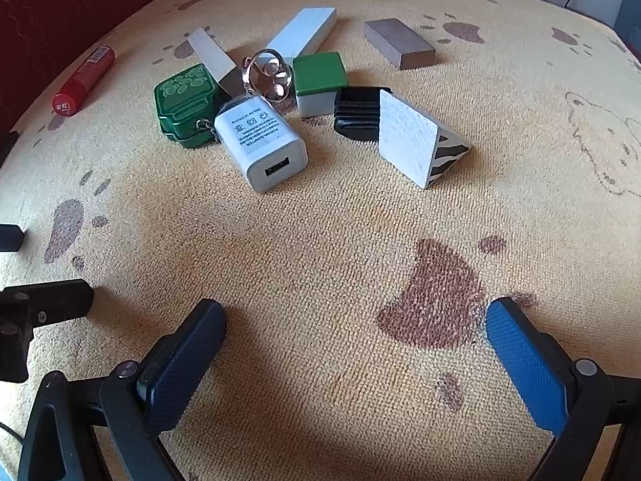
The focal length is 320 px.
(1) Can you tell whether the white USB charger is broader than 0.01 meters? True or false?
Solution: True.
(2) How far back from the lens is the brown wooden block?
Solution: About 0.191 meters.
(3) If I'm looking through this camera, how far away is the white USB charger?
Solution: About 0.127 meters.
